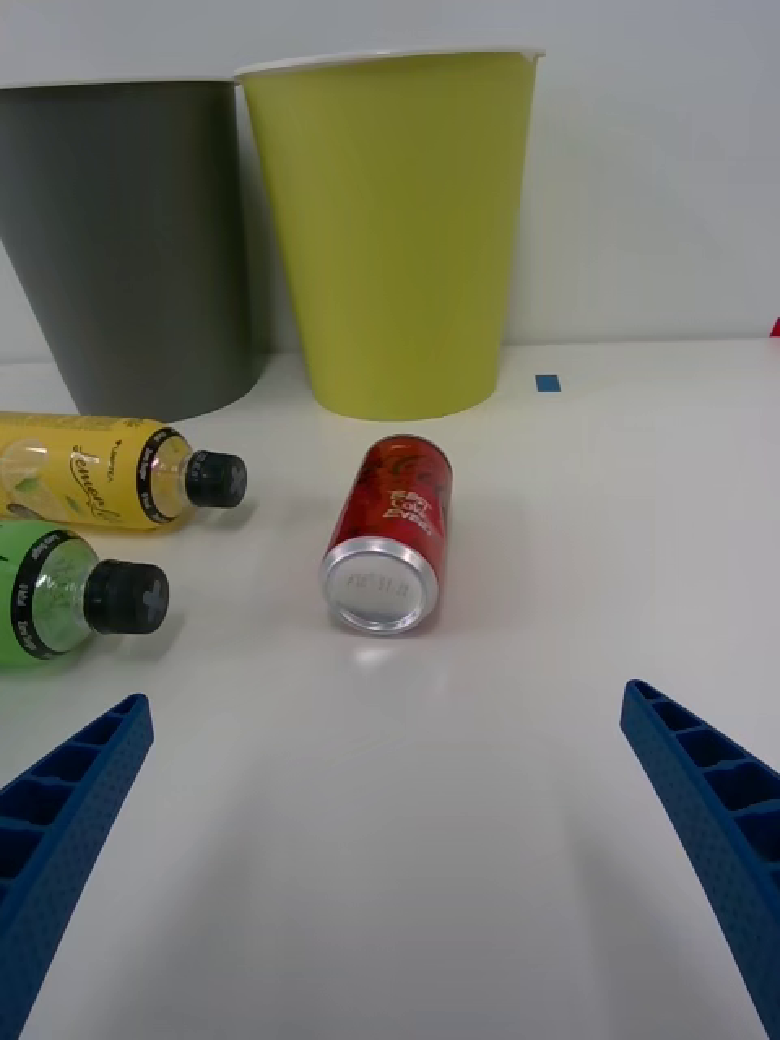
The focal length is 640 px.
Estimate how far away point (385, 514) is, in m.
0.28
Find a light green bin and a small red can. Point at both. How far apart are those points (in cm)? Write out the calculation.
Light green bin: pixel (395, 221), depth ≈ 40.2 cm
Small red can: pixel (387, 532), depth ≈ 26.7 cm
Offset across the image ≈ 19.5 cm
Depth offset = 40.2 - 26.7 = 13.5 cm
Straight-line distance = sqrt(offset across the image^2 + depth offset^2) = sqrt(19.5^2 + 13.5^2) = 23.7 cm
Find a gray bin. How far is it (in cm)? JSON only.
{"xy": [132, 234], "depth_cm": 42.6}
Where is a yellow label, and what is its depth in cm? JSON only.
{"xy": [101, 473], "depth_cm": 34.0}
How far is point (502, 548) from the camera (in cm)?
34.2
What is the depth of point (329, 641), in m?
0.29
